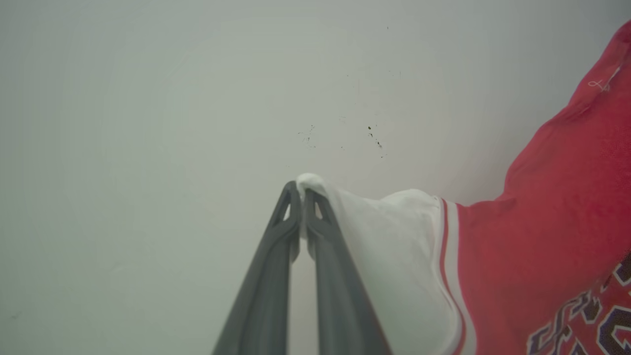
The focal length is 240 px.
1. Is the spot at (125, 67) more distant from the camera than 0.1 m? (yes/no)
yes
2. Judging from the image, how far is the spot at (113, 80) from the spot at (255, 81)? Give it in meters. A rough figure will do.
about 0.18 m
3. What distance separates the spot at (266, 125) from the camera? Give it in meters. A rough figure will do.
about 0.33 m
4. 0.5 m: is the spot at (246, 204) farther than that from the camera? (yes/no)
no
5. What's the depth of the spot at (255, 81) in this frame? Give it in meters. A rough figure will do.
about 0.33 m
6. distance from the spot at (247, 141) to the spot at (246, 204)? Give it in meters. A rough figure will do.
about 0.09 m
